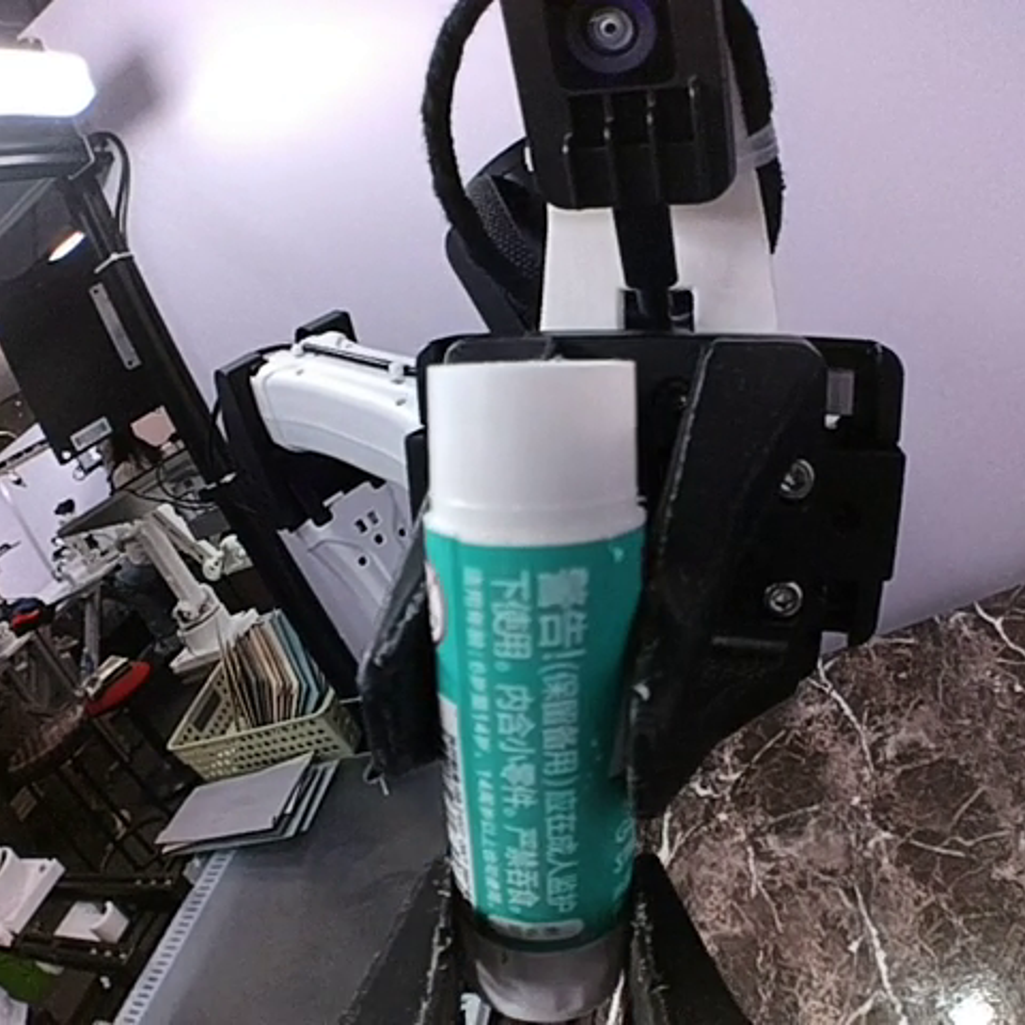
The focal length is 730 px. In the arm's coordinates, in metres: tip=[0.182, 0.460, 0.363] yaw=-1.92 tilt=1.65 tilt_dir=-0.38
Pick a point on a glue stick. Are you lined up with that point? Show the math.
Glue stick: pixel (532, 517)
Spot straight below the gripper: (542, 885)
Offset right in the image ≈ 0.021 m
Offset up in the image ≈ -0.006 m (measured in the arm's xy plane; from this camera angle, the point appears above the landing spot)
Image right, in the arm's axes = (cos(yaw), sin(yaw)) = (cos(-1.92), sin(-1.92)) = (-0.342, -0.940)
Image up, in the arm's axes = (-sin(yaw), cos(yaw)) = (0.940, -0.342)
Move = offset right * image right + offset up * image up = 0.021 * (-0.342, -0.940) + (-0.006) * (0.940, -0.342) = (-0.013, -0.018) m
New position = tip + move = (0.182, 0.460) + (-0.013, -0.018) = (0.169, 0.442) m
Length of the move = sqrt((-0.013)^2 + (-0.018)^2) = 0.022 m
Lined up (within 0.02 m)? 0.022 >= 0.02, so no
